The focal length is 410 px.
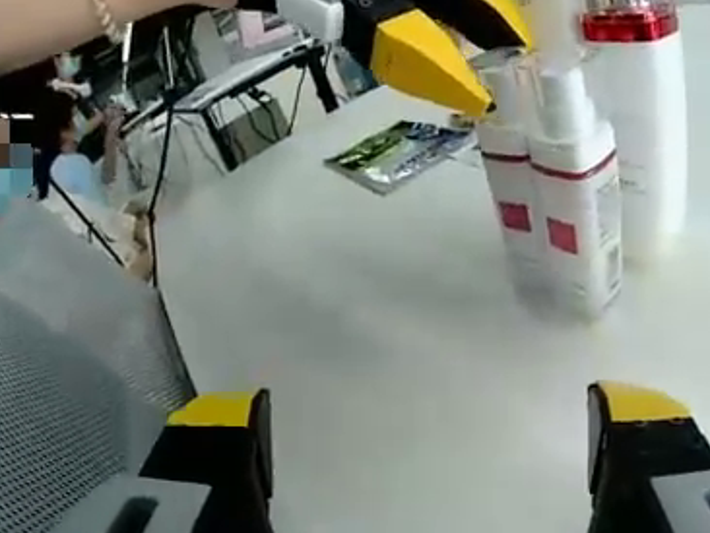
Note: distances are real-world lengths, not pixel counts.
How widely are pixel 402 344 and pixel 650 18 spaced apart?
0.195m

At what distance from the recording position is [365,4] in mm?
131

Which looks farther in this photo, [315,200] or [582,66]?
[315,200]

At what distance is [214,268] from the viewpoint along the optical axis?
381 millimetres

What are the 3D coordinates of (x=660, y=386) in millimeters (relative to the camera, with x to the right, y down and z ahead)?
(121, 55, 129)

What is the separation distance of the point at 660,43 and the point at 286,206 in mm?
375

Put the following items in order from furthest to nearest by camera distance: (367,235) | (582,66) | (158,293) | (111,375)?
(158,293) → (367,235) → (111,375) → (582,66)

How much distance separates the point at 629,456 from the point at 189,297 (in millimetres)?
357

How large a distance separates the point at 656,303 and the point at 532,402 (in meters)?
0.079

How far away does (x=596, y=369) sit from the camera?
0.498 feet

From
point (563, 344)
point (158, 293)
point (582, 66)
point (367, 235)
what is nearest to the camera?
point (582, 66)

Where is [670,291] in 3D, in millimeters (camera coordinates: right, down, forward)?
(152, 18, 158)

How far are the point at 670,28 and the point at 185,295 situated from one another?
1.313 ft

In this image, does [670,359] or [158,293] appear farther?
[158,293]

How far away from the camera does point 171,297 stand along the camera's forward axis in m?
0.370

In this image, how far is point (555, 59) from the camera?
12.0 centimetres

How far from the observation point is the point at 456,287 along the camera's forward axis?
0.232 m

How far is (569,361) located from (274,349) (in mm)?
172

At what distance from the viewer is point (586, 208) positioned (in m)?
0.132

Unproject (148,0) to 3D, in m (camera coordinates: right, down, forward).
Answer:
(-0.133, -0.149, 0.185)

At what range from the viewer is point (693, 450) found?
57mm

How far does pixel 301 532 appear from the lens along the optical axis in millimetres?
151
